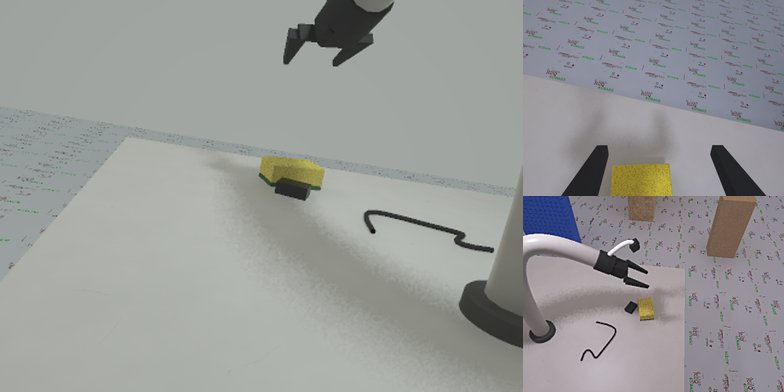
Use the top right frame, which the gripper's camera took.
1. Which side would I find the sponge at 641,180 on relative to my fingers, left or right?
Left, as far as I can tell.
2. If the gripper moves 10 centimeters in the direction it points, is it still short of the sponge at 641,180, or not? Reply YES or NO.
NO.
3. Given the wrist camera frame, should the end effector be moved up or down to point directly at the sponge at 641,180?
Move the hand down.
